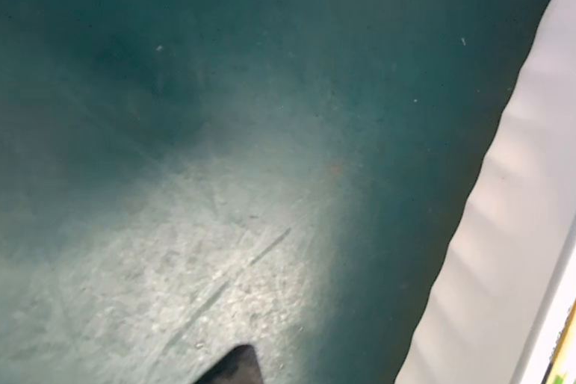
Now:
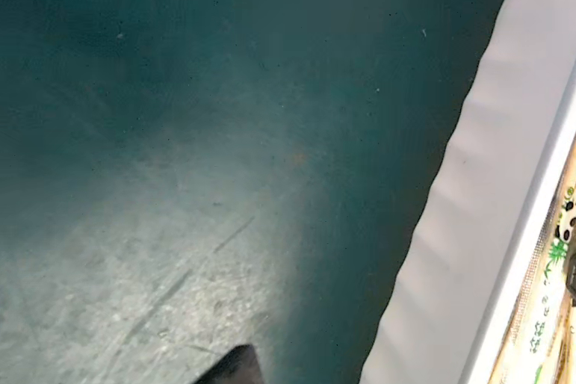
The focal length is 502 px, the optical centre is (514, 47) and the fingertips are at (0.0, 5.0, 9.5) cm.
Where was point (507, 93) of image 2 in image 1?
[547, 105]
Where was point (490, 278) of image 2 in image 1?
[537, 294]
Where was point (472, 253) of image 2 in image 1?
[512, 278]
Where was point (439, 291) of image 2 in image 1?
[472, 307]
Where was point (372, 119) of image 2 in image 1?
[409, 130]
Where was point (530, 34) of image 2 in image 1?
[574, 44]
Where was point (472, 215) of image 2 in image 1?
[507, 232]
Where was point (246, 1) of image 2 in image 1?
[285, 11]
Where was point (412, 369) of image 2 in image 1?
[444, 383]
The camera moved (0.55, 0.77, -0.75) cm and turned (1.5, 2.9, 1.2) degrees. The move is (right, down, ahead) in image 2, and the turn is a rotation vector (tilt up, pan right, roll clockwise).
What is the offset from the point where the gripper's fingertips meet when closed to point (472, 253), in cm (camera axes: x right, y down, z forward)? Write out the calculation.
In image 1: (512, 278)
Lens distortion: small
Without the rotation = (512, 278) rotated by (-1.5, -2.9, -1.2) degrees = (491, 295)
Shift in y = 295 − 253 = 42 px
Pixels from centre = 295 − 47 = 248 px
Depth = (focal length × move down − pixels from centre × move ahead) / shift = (502 × 0.77 − 248 × (-0.75)) / 42 = (386.54 − (-186)) / 42 = 572.54 / 42 = 13.6 cm
Right of the camera ≈ -1.1 cm
Down from the camera ≈ 5.2 cm
From the fingertips = (right, down, depth) − fingertips = (-1.1, 5.2, 13.6) − (0.0, 5.0, 9.5) = (-1.1, 0.2, 4.1) cm
Between the fingers? no
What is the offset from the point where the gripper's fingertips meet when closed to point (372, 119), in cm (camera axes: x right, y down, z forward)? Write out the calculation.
In image 1: (409, 130)
Lens distortion: small
Without the rotation = (409, 130) rotated by (-1.5, -2.9, -1.2) degrees = (384, 147)
Shift in y = 147 − 119 = 28 px
Pixels from centre = 147 − 47 = 100 px
Depth = (focal length × move down − pixels from centre × move ahead) / shift = (502 × 0.77 − 100 × (-0.75)) / 28 = (386.54 − (-75)) / 28 = 461.54 / 28 = 16.5 cm
Right of the camera ≈ -4.7 cm
Down from the camera ≈ 2.2 cm
From the fingertips = (right, down, depth) − fingertips = (-4.7, 2.2, 16.5) − (0.0, 5.0, 9.5) = (-4.7, -2.8, 7.0) cm
Between the fingers? no
